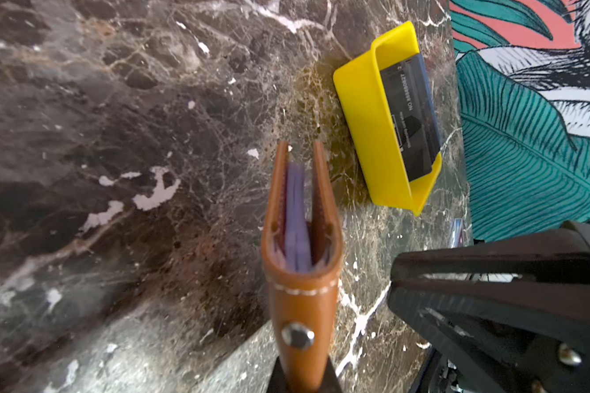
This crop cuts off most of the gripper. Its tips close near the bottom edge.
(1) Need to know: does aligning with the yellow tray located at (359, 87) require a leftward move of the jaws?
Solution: no
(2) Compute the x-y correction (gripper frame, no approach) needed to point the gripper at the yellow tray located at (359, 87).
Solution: right by 44 mm / up by 58 mm
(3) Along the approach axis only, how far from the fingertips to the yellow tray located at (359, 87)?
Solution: approximately 164 mm
